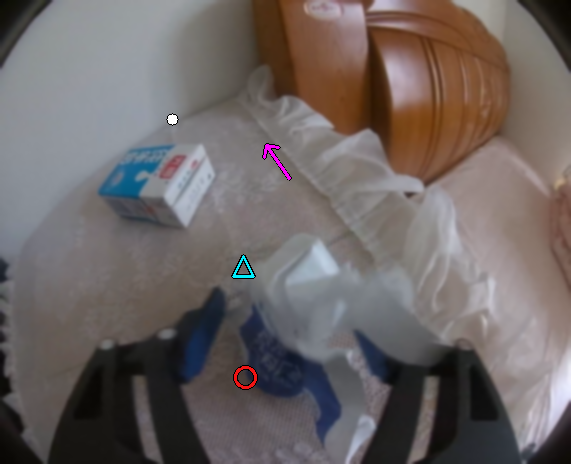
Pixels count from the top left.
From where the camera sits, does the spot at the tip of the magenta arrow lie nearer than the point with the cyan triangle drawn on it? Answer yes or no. No.
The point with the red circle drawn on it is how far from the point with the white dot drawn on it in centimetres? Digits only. 35.4
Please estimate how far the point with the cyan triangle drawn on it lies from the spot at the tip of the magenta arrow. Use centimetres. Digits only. 13.3
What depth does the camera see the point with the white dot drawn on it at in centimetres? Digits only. 28.1
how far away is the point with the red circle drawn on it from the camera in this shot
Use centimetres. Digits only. 11.3
